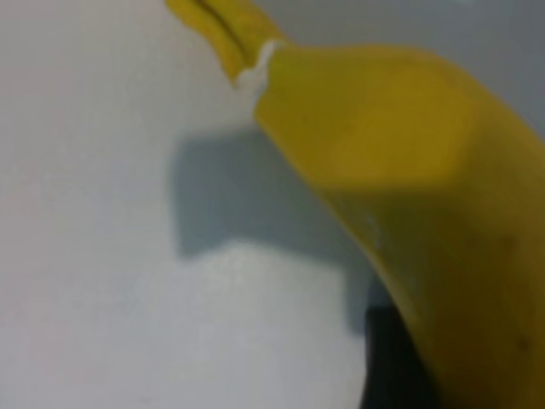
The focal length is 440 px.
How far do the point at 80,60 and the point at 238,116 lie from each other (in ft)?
0.107

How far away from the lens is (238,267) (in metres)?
0.098

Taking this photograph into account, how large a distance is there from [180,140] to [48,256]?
0.039 m

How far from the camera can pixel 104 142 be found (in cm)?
9.0

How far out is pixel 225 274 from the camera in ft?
0.322

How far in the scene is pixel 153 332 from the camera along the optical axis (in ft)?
0.328

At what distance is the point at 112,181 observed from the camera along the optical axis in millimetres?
92

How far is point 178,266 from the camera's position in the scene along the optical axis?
9.7 centimetres

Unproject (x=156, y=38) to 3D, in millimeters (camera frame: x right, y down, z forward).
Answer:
(-23, -31, 87)

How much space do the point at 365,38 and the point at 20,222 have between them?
0.268 feet

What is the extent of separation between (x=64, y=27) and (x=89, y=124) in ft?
0.062

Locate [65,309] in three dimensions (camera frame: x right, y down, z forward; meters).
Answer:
(-0.047, 0.025, 0.098)

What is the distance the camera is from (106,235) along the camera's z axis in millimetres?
95

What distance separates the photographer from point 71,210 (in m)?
0.093

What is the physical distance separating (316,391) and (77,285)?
0.061m

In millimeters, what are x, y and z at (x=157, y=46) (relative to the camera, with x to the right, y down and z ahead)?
(-23, -29, 87)

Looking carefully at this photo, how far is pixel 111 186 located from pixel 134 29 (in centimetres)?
3.2

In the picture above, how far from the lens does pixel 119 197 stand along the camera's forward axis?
9.3 centimetres
